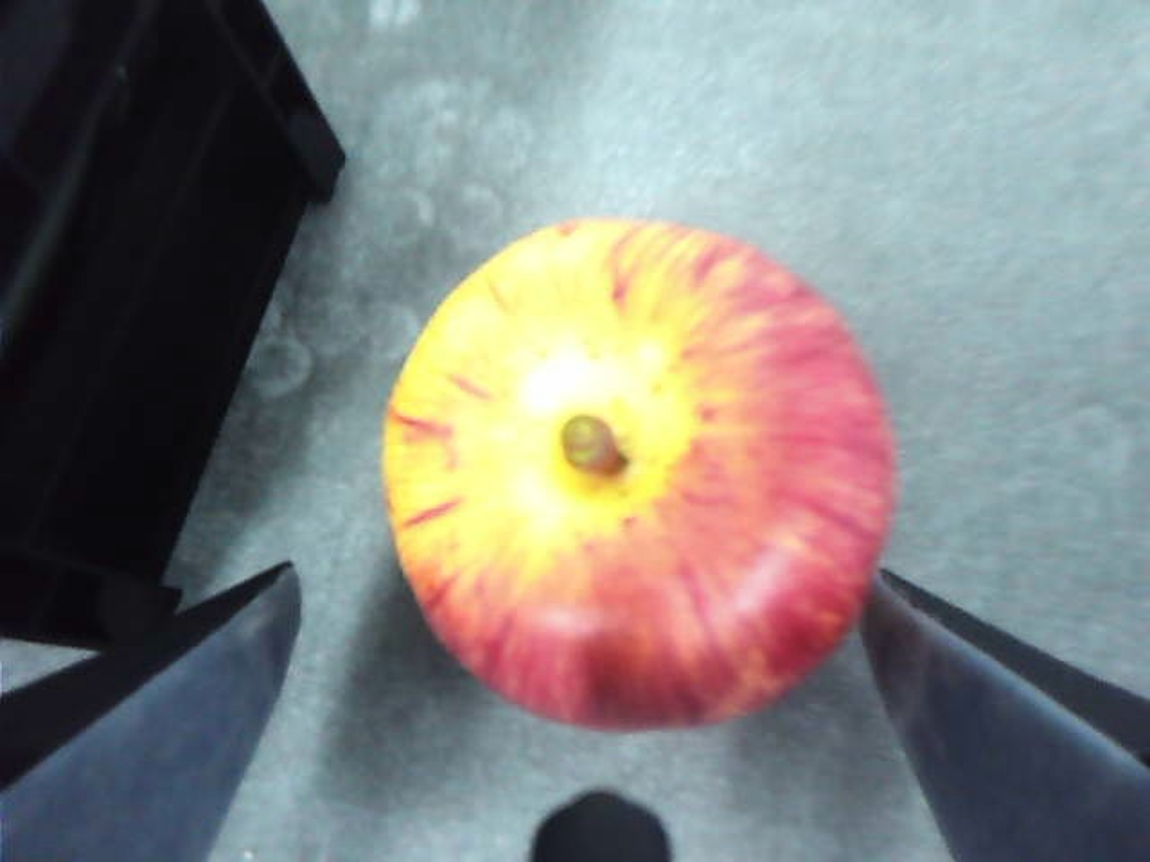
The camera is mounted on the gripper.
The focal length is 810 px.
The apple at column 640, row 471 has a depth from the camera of 9.9 cm.
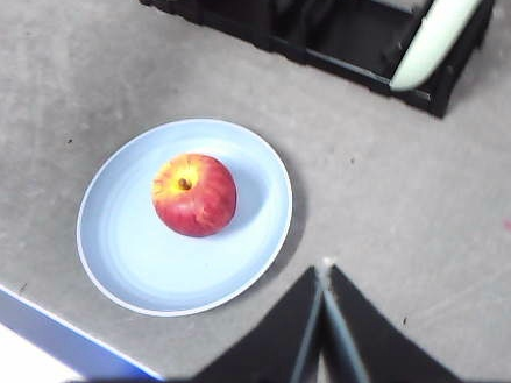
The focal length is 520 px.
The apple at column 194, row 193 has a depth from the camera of 44.0 cm.
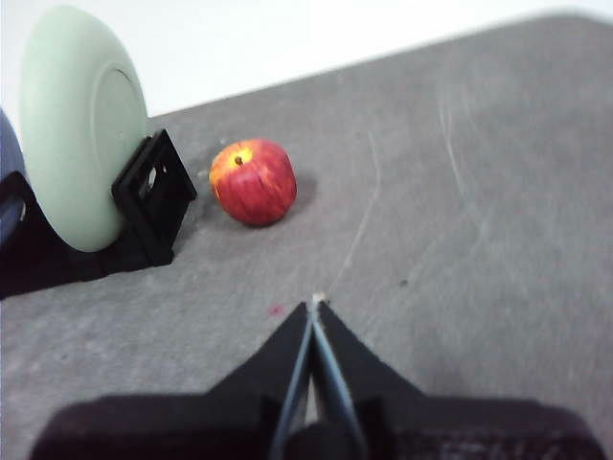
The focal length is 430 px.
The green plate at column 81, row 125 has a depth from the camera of 30.2 cm.
